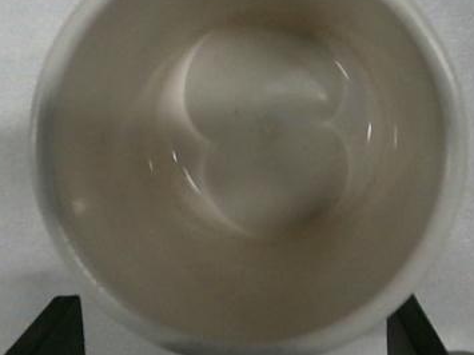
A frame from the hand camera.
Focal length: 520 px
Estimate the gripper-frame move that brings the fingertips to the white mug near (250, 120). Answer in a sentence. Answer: Using the gripper's own axes, the move from the fingertips to the white mug near (250, 120) is 0.4 cm to the right, 5.3 cm up and 3.9 cm forward.
